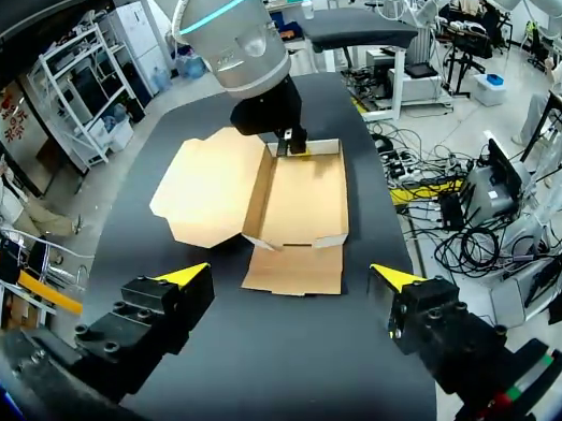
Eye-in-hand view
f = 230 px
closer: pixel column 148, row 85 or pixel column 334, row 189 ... pixel column 334, row 189
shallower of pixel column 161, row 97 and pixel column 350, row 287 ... pixel column 350, row 287
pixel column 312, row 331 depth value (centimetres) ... 27
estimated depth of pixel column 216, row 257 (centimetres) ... 36
